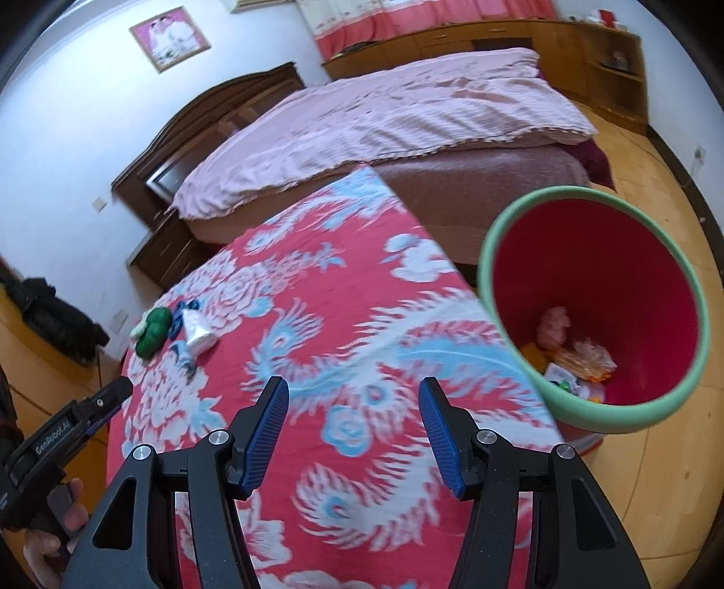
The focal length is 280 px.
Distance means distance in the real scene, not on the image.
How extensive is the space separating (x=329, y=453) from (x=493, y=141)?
588 mm

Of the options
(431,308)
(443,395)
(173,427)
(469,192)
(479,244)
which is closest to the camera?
(443,395)

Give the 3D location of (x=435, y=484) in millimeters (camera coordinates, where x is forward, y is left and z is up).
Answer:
(128, -44, -96)

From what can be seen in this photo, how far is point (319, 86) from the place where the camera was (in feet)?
6.378

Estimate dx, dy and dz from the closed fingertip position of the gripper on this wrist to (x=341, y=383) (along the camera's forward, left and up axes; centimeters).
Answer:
(6.4, 1.1, -1.5)

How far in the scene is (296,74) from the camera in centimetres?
203.2

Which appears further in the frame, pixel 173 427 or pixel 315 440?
pixel 173 427

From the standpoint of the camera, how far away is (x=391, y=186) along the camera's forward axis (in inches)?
24.58

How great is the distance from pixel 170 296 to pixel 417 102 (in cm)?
84.9

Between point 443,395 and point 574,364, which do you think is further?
point 574,364

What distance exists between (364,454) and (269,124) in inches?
77.84

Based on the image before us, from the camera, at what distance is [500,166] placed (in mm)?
457

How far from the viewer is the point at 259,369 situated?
235 mm

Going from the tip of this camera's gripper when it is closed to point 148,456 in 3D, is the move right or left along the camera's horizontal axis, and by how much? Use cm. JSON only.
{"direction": "left", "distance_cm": 6.3}

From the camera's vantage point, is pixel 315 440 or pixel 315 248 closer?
pixel 315 440

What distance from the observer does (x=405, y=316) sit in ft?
0.667

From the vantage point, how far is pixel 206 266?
432 millimetres

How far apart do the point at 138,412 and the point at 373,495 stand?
0.361 meters

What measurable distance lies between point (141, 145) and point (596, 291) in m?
2.379

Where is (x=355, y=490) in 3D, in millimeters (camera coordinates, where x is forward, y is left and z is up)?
(144, 0, -108)

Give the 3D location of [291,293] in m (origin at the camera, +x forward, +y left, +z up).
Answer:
(0.279, 0.066, 0.017)

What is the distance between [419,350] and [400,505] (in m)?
0.101

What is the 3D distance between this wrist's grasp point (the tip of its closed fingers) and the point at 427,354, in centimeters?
6.7

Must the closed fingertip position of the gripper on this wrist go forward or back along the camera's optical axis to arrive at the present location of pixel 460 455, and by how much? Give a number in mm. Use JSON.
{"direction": "back", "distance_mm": 60}

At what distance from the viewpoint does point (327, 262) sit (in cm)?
28.3

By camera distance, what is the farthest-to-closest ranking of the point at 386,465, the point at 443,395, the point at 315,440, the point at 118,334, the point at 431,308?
1. the point at 118,334
2. the point at 431,308
3. the point at 315,440
4. the point at 386,465
5. the point at 443,395

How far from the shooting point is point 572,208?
0.222 m
